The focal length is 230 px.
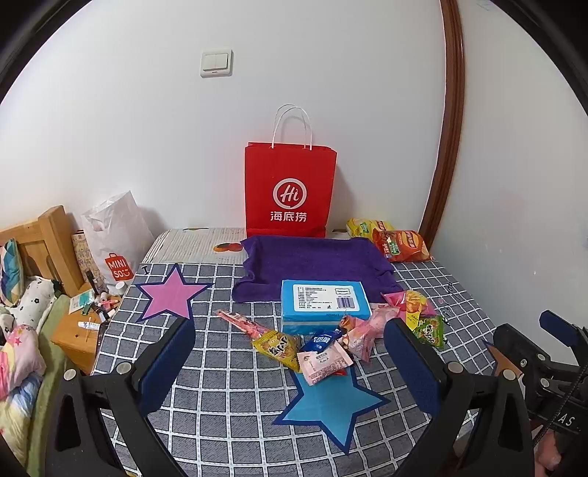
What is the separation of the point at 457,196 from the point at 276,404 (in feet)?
2.795

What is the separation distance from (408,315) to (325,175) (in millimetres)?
380

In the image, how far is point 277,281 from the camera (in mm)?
499

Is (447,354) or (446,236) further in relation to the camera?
(446,236)

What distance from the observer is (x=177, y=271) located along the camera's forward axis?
495 millimetres

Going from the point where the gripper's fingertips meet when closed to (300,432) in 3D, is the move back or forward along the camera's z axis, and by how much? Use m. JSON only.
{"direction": "forward", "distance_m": 0.104}

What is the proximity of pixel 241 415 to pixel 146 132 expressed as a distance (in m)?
0.730

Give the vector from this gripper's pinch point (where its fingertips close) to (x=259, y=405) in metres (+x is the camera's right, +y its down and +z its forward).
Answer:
(-0.044, 0.176, 0.135)

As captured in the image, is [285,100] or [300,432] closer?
[300,432]

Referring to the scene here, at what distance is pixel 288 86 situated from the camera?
0.501 metres

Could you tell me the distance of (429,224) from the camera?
30.86 inches

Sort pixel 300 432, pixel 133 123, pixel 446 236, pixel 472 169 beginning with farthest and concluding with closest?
1. pixel 446 236
2. pixel 472 169
3. pixel 133 123
4. pixel 300 432

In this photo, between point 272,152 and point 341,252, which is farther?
point 341,252

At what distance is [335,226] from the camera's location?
772 mm

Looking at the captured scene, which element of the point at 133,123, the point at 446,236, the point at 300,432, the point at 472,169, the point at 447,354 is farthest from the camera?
the point at 446,236

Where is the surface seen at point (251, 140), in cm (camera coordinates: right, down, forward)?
(-11.0, -32.5, 57.7)

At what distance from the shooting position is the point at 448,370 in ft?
0.200

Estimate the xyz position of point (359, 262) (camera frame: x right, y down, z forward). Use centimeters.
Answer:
(18.6, 2.0, 58.8)

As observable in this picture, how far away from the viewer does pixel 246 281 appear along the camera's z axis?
43.4cm

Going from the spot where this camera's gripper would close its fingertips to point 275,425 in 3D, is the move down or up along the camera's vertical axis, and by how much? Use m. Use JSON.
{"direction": "down", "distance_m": 0.195}

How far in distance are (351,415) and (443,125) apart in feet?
3.025

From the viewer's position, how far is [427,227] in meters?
0.793

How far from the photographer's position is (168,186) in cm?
60.5

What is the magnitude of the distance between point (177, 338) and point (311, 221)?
552 millimetres

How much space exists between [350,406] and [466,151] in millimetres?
849

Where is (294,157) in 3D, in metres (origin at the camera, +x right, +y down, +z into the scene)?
(0.011, -0.235, 0.506)

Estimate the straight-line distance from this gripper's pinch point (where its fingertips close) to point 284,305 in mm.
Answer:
247
